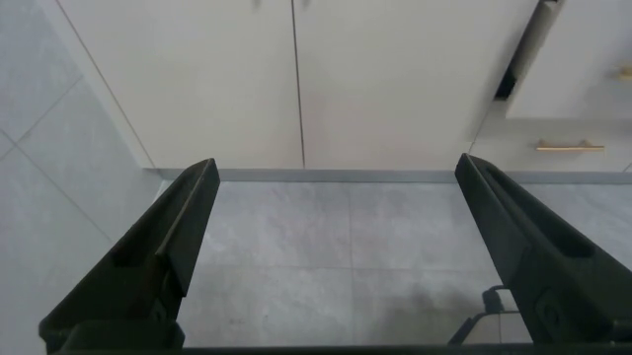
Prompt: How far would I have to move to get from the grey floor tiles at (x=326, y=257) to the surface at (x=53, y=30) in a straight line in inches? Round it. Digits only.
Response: 29

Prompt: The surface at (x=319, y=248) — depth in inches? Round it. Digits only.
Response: 34

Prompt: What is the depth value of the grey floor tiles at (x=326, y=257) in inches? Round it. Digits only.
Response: 33

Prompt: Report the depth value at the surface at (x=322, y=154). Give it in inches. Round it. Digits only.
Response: 33

